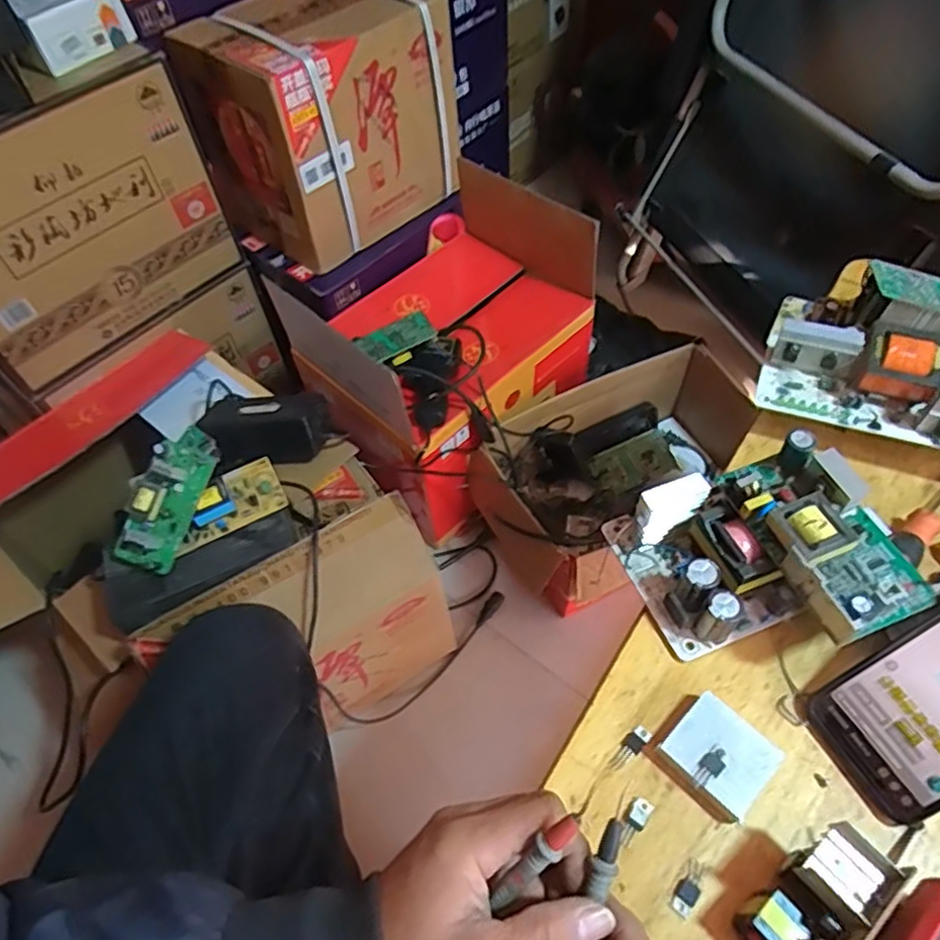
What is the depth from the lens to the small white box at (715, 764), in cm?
38.6
